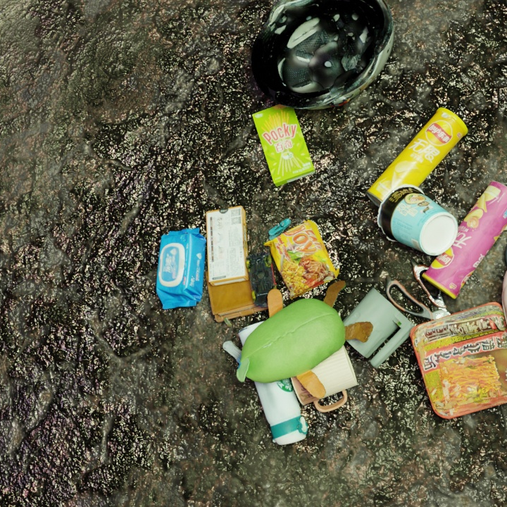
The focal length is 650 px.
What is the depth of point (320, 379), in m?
1.135
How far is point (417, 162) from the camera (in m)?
1.177
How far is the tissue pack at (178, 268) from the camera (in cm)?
125.3
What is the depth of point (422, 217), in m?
1.091
